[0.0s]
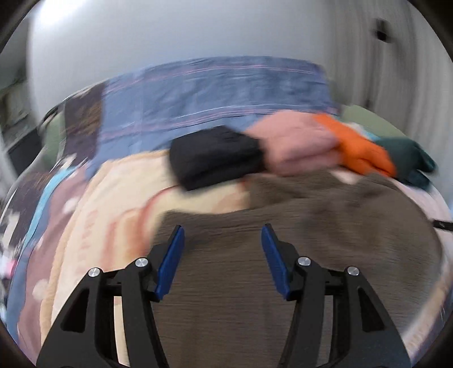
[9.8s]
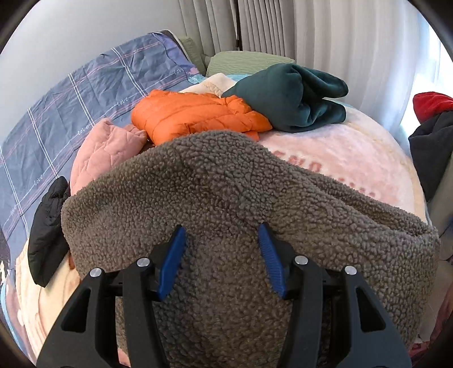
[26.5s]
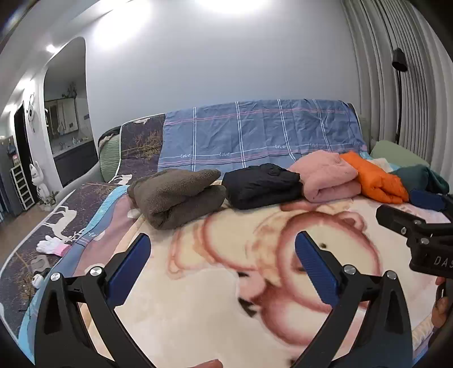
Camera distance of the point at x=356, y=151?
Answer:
107cm
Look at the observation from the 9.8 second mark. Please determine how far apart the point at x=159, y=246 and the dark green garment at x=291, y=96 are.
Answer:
33cm
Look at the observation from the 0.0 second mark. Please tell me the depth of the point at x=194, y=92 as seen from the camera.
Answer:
90cm
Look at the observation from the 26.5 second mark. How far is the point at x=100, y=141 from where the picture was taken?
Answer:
130cm
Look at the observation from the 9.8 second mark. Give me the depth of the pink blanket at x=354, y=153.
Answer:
28cm
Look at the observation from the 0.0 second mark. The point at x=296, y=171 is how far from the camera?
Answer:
40cm
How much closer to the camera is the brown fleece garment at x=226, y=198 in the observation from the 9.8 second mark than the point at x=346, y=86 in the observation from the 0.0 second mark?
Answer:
97cm
